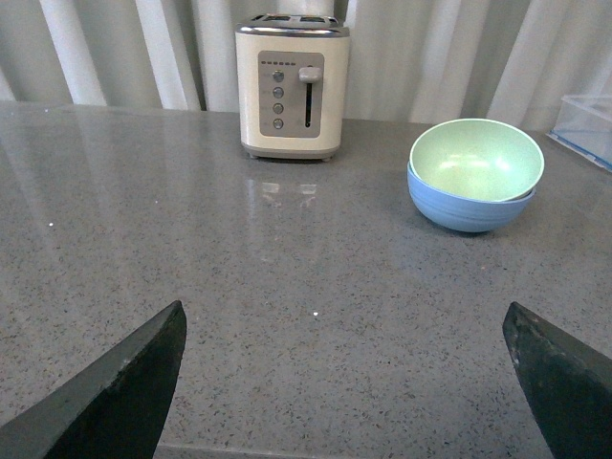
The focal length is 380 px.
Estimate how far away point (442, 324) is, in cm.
30.1
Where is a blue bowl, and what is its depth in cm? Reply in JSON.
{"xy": [451, 210], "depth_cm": 37.8}
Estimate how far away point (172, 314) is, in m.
0.091
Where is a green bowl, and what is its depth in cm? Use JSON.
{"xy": [483, 160], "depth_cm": 44.8}
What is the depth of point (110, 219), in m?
0.418
